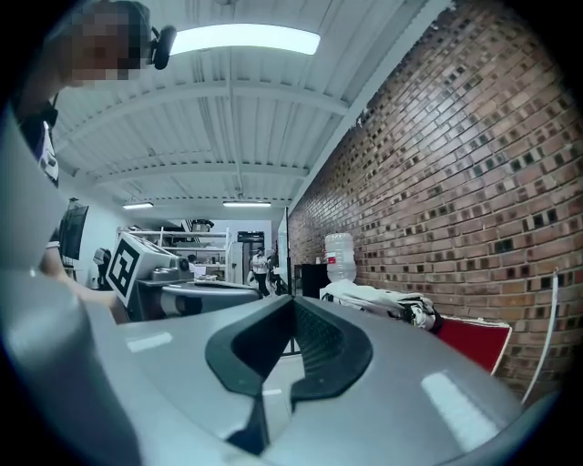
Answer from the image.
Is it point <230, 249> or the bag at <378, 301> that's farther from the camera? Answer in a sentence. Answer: Out of point <230, 249> and the bag at <378, 301>, the one further from the camera is point <230, 249>.
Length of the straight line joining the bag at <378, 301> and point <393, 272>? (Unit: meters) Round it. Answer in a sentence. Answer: The segment joining the bag at <378, 301> and point <393, 272> has a length of 0.65 m.
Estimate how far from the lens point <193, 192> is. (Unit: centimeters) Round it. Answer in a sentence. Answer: Along the camera's viewing axis, point <193, 192> is 307 cm out.
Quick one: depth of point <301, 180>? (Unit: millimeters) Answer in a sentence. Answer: The camera sees point <301, 180> at a depth of 3064 mm.
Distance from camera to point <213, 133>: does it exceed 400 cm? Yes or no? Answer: No.
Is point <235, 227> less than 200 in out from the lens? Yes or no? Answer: Yes.
